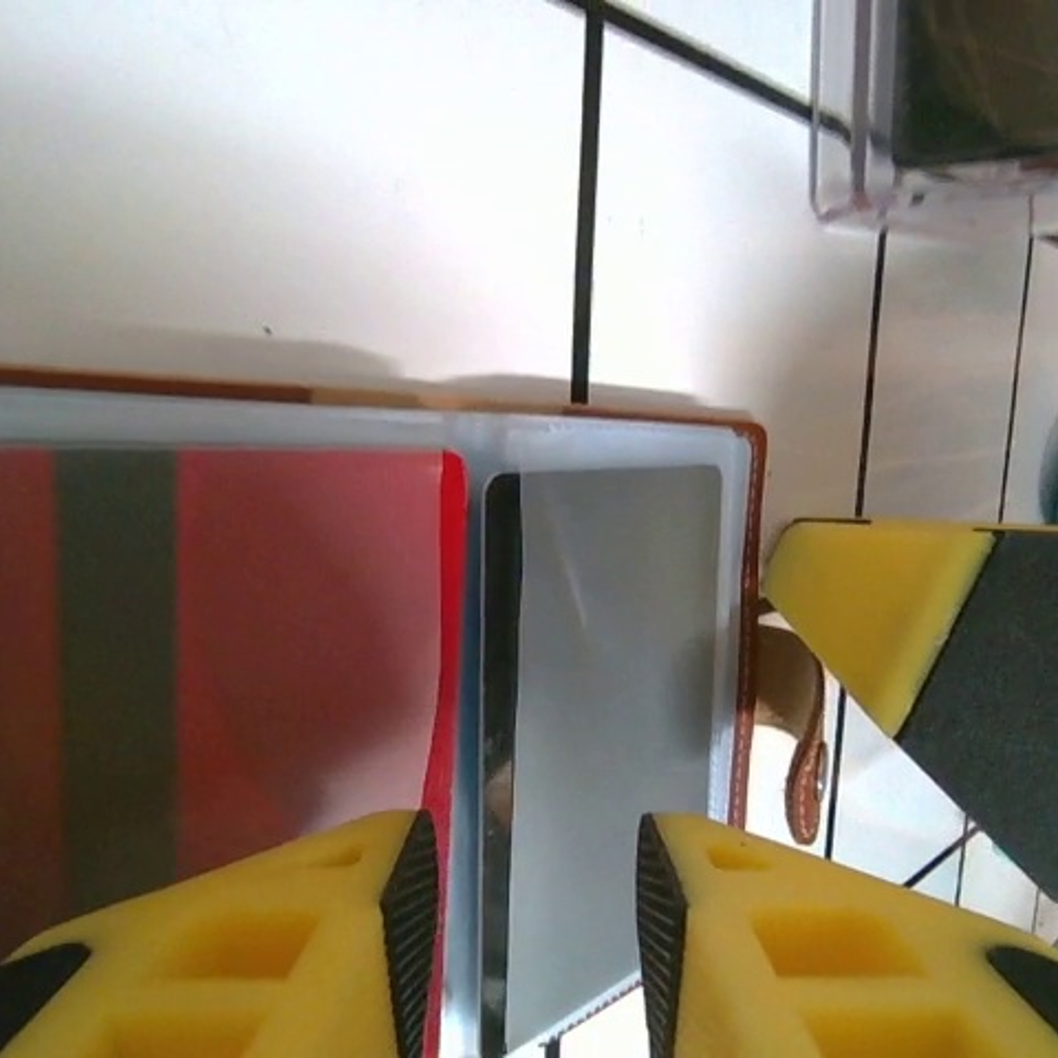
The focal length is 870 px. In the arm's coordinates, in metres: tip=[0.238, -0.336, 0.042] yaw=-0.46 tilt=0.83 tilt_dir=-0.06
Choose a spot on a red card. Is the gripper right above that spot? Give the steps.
Red card: at (267, 664)
Where the gripper would land: (394, 777)
Error right in the picture ≈ -0.016 m
Error up in the picture ≈ 0.019 m
Picture right, in the arm's axes = (cos(yaw), sin(yaw)) = (cos(-0.46), sin(-0.46)) = (0.896, -0.444)
Picture up, in the arm's axes = (-sin(yaw), cos(yaw)) = (0.444, 0.896)
Move = error right × picture right + error up × picture up = -0.016 × (0.896, -0.444) + 0.019 × (0.444, 0.896) = (-0.006, 0.024) m
Goal = tip + move = (0.238, -0.336) + (-0.006, 0.024) = (0.232, -0.312) m
Length of the move = √((-0.006)² + 0.024²) = 0.025 m
Lined up (within 0.02 m)? 0.025 ≥ 0.02, so no
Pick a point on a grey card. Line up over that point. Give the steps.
Grey card: at (618, 706)
Where the gripper would land: (394, 777)
Error right in the picture ≈ 0.045 m
Error up in the picture ≈ -0.002 m
Picture right, in the arm's axes = (cos(yaw), sin(yaw)) = (cos(-0.46), sin(-0.46)) = (0.896, -0.444)
Picture up, in the arm's axes = (-sin(yaw), cos(yaw)) = (0.444, 0.896)
Move = error right × picture right + error up × picture up = 0.045 × (0.896, -0.444) + (-0.002) × (0.444, 0.896) = (0.039, -0.022) m
Goal = tip + move = (0.238, -0.336) + (0.039, -0.022) = (0.277, -0.358) m
Length of the move = √(0.039² + (-0.022)²) = 0.045 m
Lined up before the move (within 0.02 m)? 0.045 ≥ 0.02, so no
